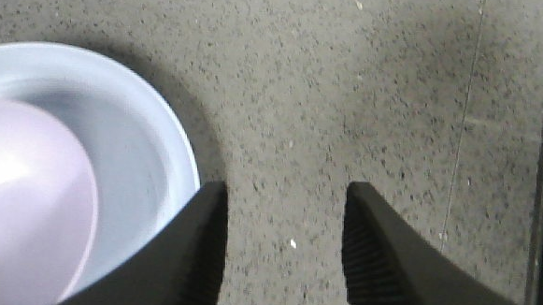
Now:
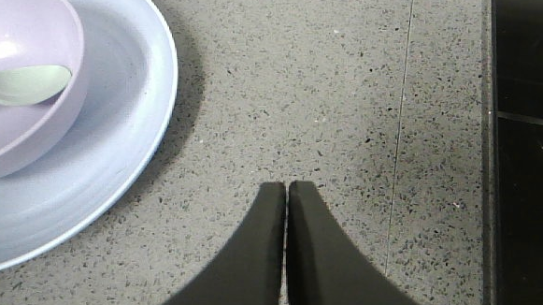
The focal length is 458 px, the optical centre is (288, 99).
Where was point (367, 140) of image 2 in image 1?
hidden
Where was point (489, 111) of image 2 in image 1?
[537, 266]
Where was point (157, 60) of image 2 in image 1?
[177, 183]
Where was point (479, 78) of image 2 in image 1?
[531, 221]
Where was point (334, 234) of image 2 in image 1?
on the gripper
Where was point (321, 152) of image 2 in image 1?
hidden
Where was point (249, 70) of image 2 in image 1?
[277, 191]
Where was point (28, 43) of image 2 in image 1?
[36, 154]
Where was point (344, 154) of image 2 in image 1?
out of view
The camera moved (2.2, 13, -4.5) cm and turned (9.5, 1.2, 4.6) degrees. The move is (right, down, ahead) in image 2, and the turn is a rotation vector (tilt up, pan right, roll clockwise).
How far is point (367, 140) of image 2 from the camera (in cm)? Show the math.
Same point in image 1: hidden, so can't triangulate
Depth ≈ 30.3 cm
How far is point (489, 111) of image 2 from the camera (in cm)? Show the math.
Same point in image 1: (537, 266)
Lens distortion: small
Corrected for the turn = (537, 266) rotated by (-9.5, -1.2, -4.6) degrees = (559, 333)
Parallax in y = 333 - 111 = 222 px
Pixels from centre = 333 - 99 = 234 px
Depth = (focal length * move down - pixels from centre * move ahead) / parallax = (458 * 13 - 234 * (-4.5)) / 222 = (5954 - (-1053)) / 222 = 7007 / 222 = 31.6 cm
